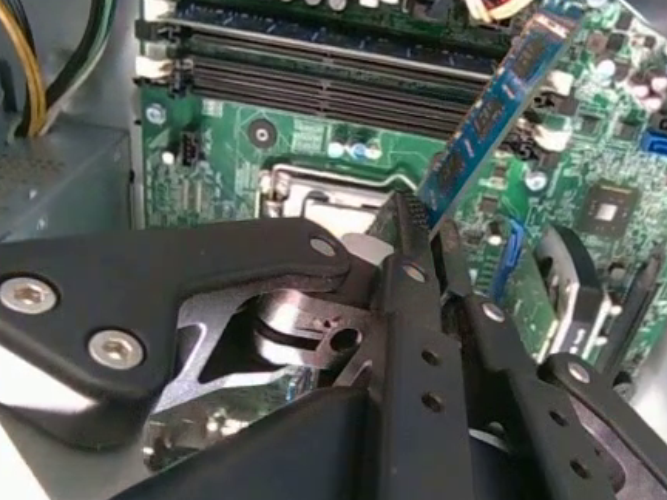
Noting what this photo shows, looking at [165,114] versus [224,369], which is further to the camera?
[165,114]

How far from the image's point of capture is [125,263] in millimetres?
90

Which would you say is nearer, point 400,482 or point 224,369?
point 400,482

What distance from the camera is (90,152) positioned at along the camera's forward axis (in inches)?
9.64

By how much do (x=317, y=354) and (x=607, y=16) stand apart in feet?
0.57

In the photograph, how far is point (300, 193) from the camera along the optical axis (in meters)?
0.26

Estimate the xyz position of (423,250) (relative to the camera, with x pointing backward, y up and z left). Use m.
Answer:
(-0.141, 0.000, -0.021)

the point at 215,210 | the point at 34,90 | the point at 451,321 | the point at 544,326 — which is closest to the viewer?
the point at 451,321

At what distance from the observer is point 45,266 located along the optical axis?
8.2 cm

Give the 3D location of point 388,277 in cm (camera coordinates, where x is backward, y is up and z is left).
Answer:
(-12.0, -0.5, -1.1)

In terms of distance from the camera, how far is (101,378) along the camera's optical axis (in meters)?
0.07

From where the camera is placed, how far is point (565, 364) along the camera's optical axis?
119 millimetres

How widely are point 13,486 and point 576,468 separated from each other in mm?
74

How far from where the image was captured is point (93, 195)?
24.4 centimetres

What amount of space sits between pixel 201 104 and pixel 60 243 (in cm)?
17.3

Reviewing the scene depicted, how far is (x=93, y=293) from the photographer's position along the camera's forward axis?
0.08m

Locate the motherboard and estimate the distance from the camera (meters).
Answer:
(616, 165), 0.242 meters

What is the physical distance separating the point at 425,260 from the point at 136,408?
7.9cm
